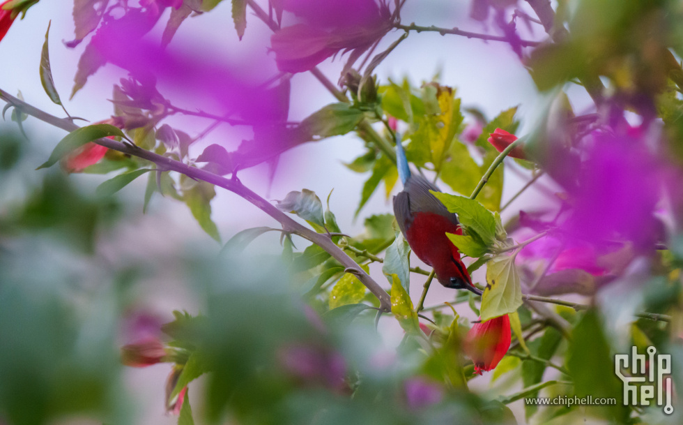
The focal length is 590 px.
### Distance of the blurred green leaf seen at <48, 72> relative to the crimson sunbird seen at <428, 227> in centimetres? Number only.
26.4

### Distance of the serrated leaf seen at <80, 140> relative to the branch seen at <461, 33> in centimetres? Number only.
20.9

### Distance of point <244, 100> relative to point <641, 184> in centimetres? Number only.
19.6

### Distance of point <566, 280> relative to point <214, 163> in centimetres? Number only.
29.8

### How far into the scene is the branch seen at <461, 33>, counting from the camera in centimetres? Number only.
32.3

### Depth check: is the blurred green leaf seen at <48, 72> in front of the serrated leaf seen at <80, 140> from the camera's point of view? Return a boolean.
False

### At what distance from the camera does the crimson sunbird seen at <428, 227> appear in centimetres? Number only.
42.2

